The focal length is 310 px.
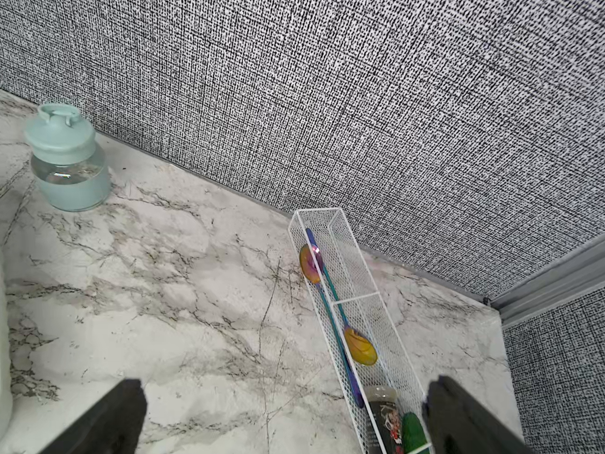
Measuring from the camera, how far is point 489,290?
0.59m

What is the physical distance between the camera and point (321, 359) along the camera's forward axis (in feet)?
1.32

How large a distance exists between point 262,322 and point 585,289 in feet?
1.60

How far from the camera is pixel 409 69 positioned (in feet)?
1.21

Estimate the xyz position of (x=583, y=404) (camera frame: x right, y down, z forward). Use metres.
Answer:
(0.383, 0.227, 0.441)

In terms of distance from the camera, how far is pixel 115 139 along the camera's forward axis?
0.52m

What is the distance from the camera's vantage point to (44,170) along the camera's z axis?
0.34 metres

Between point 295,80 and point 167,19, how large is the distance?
180 millimetres

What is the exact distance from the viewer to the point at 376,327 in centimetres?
45.8

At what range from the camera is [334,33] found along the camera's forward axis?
0.36 m

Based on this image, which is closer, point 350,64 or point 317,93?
point 350,64

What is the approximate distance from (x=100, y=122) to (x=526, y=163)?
25.74 inches

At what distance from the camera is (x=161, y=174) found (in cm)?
48.0

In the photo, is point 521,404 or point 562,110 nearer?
point 562,110

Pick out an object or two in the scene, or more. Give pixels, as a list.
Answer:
- mesh tray (362, 286)

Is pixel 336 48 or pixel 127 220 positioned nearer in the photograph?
pixel 336 48

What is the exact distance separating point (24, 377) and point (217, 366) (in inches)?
7.42

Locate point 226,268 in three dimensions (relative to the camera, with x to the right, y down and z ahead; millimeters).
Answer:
(-110, 54, 429)
